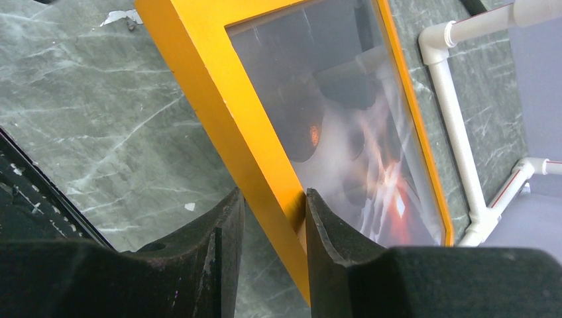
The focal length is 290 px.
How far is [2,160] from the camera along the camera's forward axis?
0.211 meters

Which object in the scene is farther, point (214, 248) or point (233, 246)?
point (233, 246)

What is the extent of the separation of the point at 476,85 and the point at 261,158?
0.526 m

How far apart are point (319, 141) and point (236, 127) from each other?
0.082m

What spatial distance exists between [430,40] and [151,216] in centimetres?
40.9

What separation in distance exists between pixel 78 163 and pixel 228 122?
0.619ft

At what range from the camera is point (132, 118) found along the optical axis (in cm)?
25.0

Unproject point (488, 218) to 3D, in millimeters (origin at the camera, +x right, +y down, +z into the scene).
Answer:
(371, 111, 521)

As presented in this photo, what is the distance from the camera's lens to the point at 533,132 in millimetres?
605

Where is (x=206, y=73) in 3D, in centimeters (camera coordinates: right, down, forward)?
(-3.0, -3.2, 10.9)

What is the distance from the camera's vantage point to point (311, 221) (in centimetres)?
10.4

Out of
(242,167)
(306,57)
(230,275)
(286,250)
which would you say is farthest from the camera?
(306,57)

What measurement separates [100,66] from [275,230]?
20.5cm

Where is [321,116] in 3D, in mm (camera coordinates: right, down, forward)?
(23, -28, 193)

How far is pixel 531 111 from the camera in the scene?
1.920 feet

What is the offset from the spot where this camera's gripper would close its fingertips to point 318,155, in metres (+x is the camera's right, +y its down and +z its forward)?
(0.027, -0.020, 0.037)

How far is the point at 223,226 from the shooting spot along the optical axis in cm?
9.3

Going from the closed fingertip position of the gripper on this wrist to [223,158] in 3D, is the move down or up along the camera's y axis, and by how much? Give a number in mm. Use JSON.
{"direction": "up", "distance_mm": 19}

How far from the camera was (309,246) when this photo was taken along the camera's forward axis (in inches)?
4.40

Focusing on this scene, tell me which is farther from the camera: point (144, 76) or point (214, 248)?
point (144, 76)

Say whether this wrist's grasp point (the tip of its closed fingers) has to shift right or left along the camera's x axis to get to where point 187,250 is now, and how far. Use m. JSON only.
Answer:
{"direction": "left", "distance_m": 0.019}

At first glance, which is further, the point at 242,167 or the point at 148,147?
the point at 148,147

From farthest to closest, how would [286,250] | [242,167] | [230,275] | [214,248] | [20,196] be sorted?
[20,196] > [286,250] > [242,167] > [230,275] > [214,248]

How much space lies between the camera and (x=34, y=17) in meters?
0.211

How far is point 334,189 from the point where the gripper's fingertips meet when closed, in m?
0.064

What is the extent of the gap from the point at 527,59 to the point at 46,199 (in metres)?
0.755

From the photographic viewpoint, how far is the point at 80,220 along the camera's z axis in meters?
0.239
